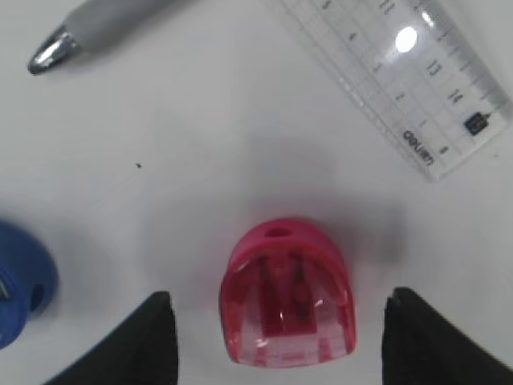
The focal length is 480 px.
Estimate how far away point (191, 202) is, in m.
0.141
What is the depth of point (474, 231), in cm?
14.0
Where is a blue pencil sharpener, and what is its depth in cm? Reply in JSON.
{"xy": [10, 275], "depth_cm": 13.1}
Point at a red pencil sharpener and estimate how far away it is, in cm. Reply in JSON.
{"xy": [287, 312], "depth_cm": 13.2}
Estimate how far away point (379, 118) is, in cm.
13.0
